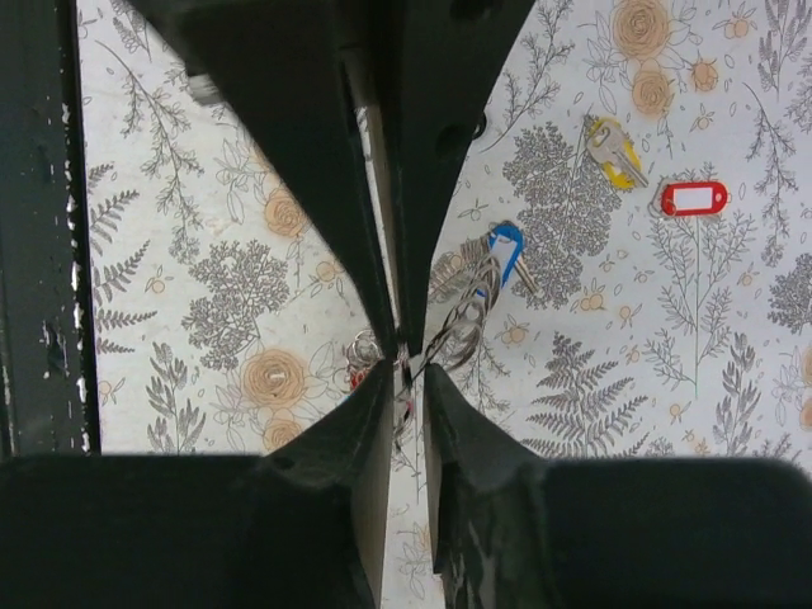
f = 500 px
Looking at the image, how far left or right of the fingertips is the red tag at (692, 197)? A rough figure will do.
Roughly 19 centimetres right.
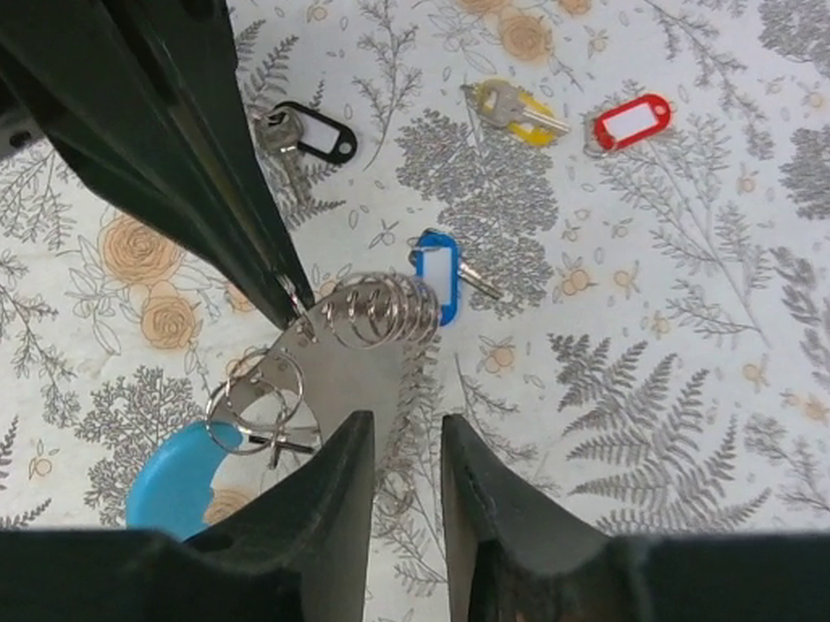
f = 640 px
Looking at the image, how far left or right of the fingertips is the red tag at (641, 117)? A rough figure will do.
Roughly 13 centimetres right.
